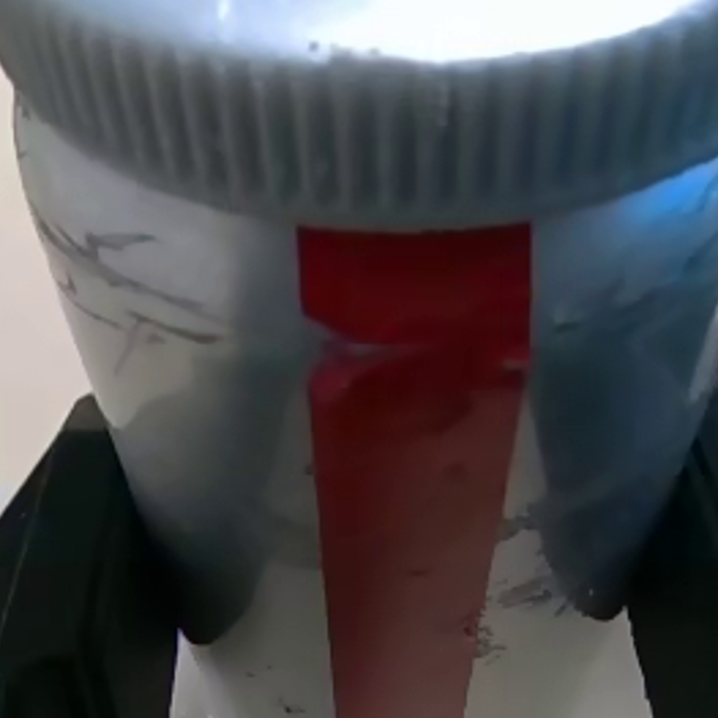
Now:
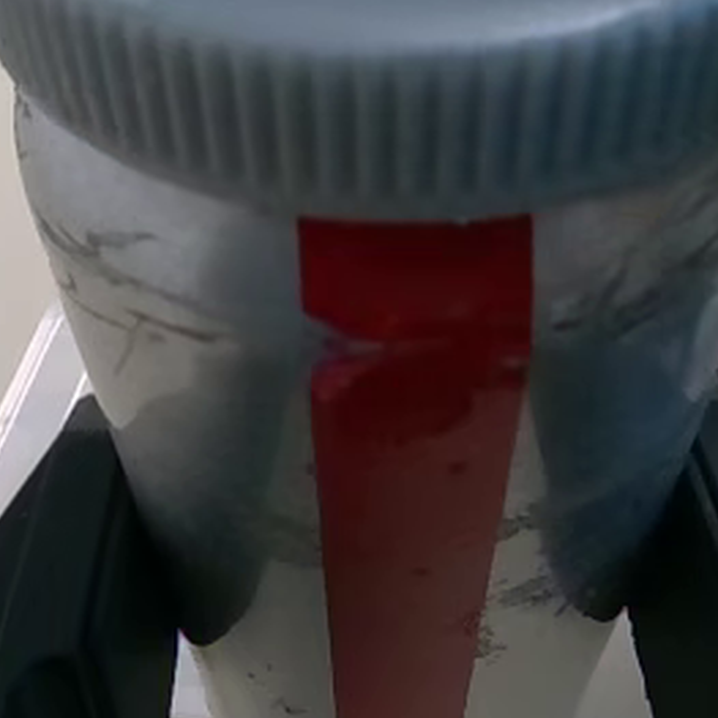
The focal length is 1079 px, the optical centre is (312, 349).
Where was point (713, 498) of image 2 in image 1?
on the gripper
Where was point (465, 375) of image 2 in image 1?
on the gripper
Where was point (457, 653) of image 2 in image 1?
on the gripper
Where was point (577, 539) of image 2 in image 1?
on the gripper
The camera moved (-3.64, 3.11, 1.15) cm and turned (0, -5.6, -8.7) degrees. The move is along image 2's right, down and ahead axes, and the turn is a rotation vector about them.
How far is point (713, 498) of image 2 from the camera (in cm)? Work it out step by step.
Match in image 1: it moves with the camera, so can't triangulate
Estimated depth ~ 9.1 cm
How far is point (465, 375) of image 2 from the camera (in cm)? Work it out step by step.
Match in image 1: it moves with the camera, so can't triangulate
Estimated depth ~ 6.4 cm
